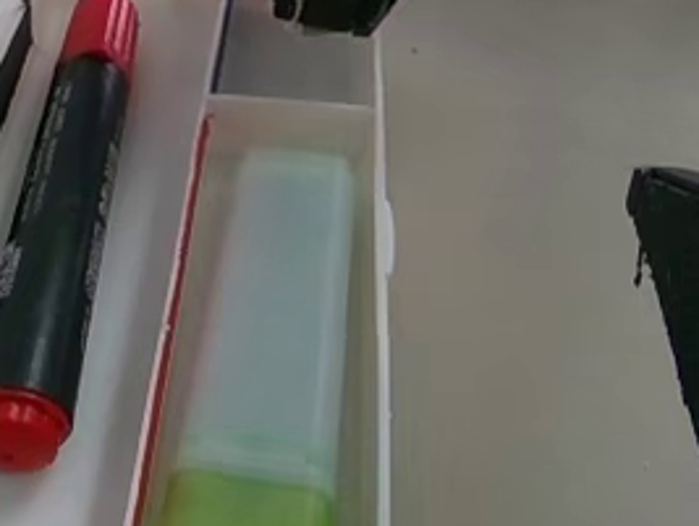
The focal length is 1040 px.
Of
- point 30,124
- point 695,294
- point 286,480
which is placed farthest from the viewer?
point 30,124

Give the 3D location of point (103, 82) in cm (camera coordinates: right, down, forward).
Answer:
(-5.4, -4.0, 22.1)

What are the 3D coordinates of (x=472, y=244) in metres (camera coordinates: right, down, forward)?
(0.025, -0.004, 0.219)

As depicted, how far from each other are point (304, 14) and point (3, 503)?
0.380ft

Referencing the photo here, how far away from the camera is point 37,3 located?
0.826 ft

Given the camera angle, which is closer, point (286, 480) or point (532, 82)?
point (286, 480)

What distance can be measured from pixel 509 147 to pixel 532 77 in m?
0.029

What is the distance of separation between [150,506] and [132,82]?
10.3cm

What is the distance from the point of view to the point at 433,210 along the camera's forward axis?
223 millimetres

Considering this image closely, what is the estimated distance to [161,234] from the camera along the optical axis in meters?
0.208

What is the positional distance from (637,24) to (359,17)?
0.100 meters

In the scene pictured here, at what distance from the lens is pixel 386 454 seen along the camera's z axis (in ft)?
0.579

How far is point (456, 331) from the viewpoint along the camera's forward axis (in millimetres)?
204

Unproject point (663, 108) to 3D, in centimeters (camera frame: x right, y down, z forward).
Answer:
(7.6, -3.8, 25.9)

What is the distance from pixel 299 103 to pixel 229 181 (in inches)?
0.94

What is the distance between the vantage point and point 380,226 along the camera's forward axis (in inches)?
8.23

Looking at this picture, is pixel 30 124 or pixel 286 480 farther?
pixel 30 124

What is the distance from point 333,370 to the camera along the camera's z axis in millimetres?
188

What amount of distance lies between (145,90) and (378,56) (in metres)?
0.059

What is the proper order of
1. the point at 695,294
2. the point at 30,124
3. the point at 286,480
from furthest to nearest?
the point at 30,124 > the point at 286,480 > the point at 695,294

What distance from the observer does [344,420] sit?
0.605 feet

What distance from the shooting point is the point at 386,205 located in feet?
0.710
